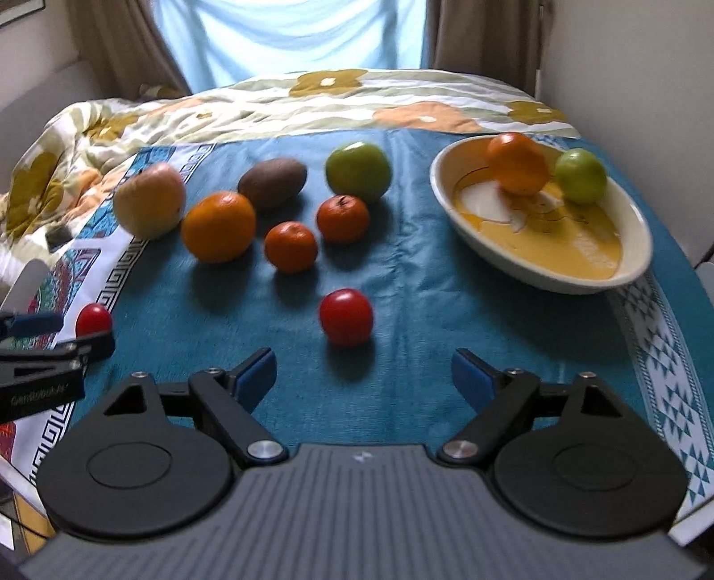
So how far away from us is the green fruit near x=581, y=176 in this picture? Use a full sentence.
The range from the camera to the green fruit near x=581, y=176 is 9.6 inches.
I want to know how far pixel x=477, y=37 is from the bowl near x=554, y=277. Use a full sentence.
The distance separating pixel x=477, y=37 and the bowl near x=554, y=277 is roughly 57.7 inches.
Roughly how far is the blue cloth near x=424, y=286 from the green fruit near x=581, y=176 in the actual scene? Use a full sentence.
Measured point to point, the blue cloth near x=424, y=286 and the green fruit near x=581, y=176 are 7.3 inches apart.
